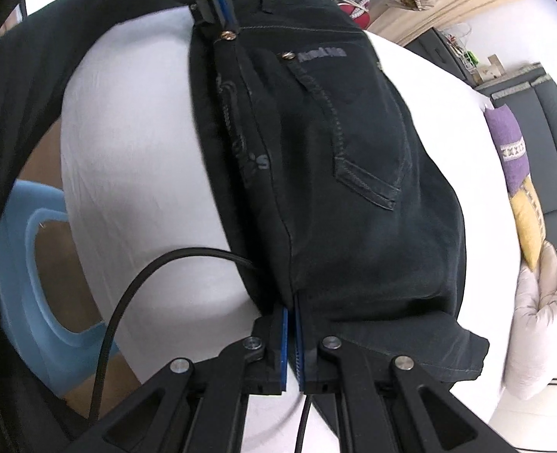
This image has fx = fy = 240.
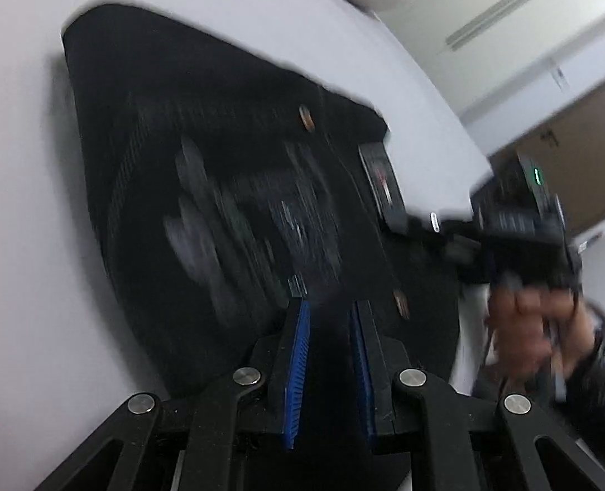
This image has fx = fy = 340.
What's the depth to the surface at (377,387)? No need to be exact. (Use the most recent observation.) 76 mm.
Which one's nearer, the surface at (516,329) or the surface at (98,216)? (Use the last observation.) The surface at (98,216).
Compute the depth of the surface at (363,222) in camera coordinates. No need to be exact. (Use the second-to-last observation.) 155 mm.
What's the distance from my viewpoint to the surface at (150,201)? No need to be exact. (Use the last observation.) 109 mm.
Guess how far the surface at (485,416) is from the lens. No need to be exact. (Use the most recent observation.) 64 mm.
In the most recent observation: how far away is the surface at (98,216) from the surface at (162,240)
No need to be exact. 24 mm.
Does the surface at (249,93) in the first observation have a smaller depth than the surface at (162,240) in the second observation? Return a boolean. False
